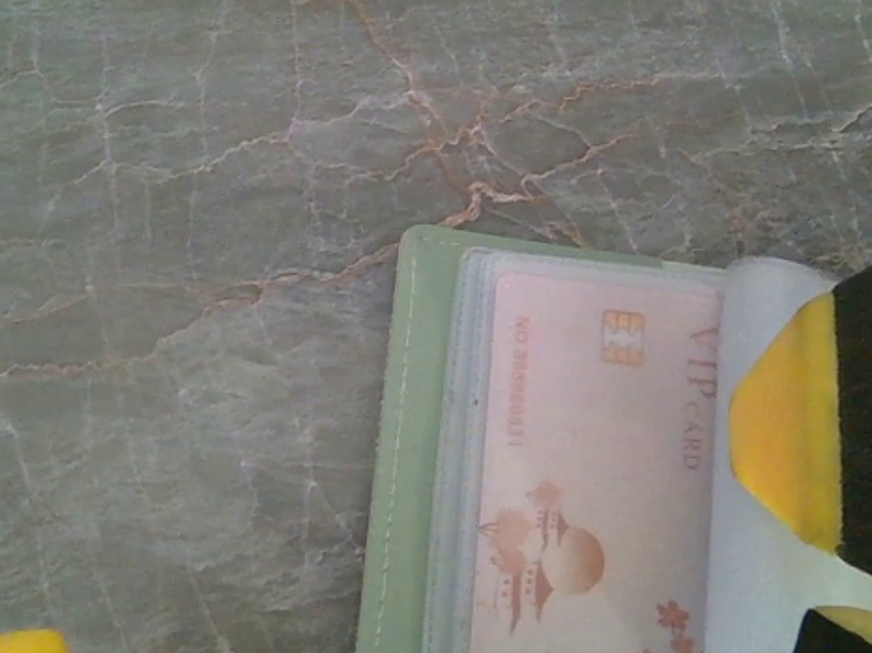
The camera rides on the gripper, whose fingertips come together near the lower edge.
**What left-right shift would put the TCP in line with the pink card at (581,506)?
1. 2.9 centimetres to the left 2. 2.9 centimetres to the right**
2

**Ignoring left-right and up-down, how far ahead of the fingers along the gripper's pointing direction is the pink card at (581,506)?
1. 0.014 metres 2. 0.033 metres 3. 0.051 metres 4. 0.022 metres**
3

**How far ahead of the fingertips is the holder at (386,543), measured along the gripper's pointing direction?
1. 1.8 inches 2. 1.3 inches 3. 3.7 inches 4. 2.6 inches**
1

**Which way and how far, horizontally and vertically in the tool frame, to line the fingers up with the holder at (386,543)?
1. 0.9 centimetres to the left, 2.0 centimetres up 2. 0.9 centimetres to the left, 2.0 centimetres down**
2

